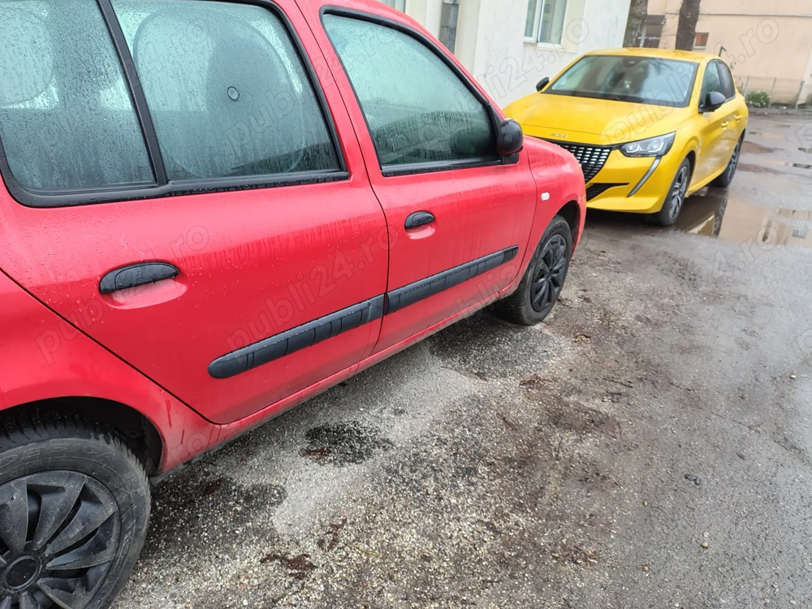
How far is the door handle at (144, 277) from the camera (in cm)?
114.4
